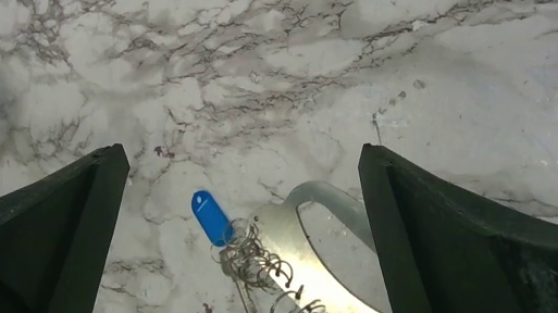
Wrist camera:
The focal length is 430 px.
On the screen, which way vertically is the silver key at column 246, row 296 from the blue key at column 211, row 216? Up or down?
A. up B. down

B.

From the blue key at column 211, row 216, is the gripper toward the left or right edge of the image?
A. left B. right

B.

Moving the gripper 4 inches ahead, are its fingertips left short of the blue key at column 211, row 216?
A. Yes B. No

B.

